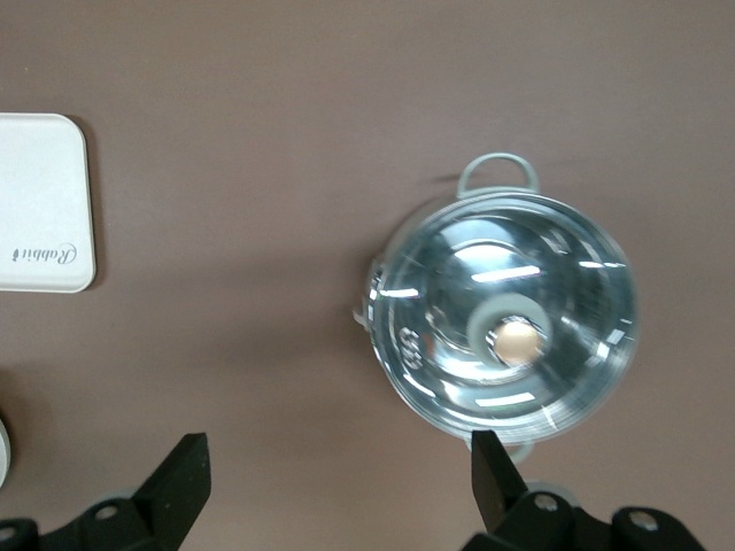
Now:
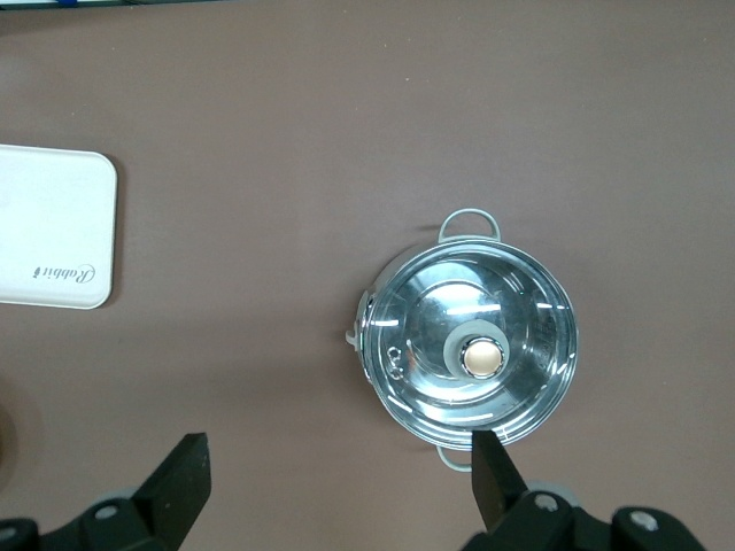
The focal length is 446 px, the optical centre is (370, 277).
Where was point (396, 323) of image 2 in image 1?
[413, 292]
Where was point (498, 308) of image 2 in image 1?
[536, 271]
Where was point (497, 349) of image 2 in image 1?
[533, 329]
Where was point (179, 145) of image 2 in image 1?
[150, 98]
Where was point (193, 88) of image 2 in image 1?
[158, 27]
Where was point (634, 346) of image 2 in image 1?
[703, 308]
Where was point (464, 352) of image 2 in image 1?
[492, 335]
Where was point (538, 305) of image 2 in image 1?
[583, 267]
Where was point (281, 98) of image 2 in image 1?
[262, 30]
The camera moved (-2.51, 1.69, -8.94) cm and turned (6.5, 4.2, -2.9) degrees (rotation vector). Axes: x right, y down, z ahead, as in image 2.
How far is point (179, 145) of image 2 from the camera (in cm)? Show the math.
Match in image 1: (150, 98)
Lens distortion: small
With the camera's turn undone = (150, 98) rotated by (-6.5, -4.2, 2.9) degrees = (126, 137)
Shift in x = 126 - 179 = -53 px
Pixels from centre = 126 - 370 = -244 px
Depth = (focal length * move right - pixels from centre * move ahead) / shift = (446 * (-2.51) - (-244) * (-8.94)) / (-53) = (-1119.46 - 2181.36) / (-53) = -3300.82 / (-53) = 62.3 cm
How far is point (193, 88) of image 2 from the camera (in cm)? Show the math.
Match in image 1: (158, 27)
Lens distortion: small
With the camera's turn undone = (158, 27) rotated by (-6.5, -4.2, 2.9) degrees = (142, 71)
Shift in x = 142 - 193 = -51 px
Pixels from centre = 142 - 370 = -228 px
Depth = (focal length * move right - pixels from centre * move ahead) / shift = (446 * (-2.51) - (-228) * (-8.94)) / (-51) = (-1119.46 - 2038.32) / (-51) = -3157.78 / (-51) = 61.9 cm
